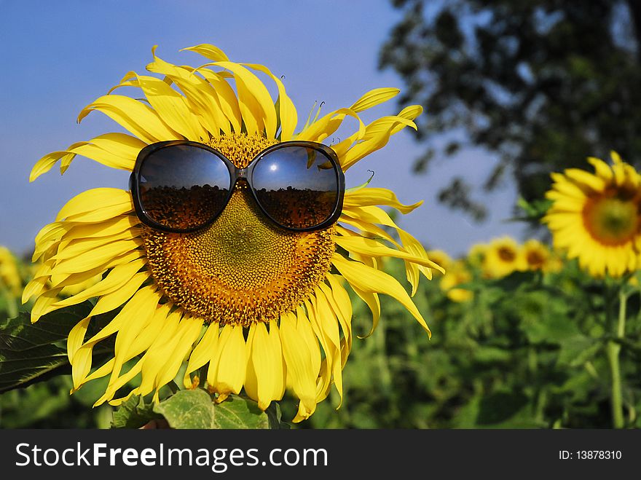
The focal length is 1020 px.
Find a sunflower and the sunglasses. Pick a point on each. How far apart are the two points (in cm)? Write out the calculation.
Sunflower: at (226, 262), depth ≈ 69.5 cm
Sunglasses: at (213, 179), depth ≈ 67.4 cm
Gap in the image plane ≈ 5.6 cm
Depth gap = 69.5 − 67.4 = 2.1 cm
Distance = √(gap in the image plane² + depth gap²) = √(5.6² + 2.1²) = 6.0 cm
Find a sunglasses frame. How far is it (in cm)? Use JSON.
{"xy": [234, 181], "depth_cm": 67.6}
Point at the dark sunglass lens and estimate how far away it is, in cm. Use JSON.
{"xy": [183, 186], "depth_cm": 67.8}
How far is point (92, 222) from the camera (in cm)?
67.2
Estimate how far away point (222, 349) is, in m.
0.69
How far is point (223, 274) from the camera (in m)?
0.70
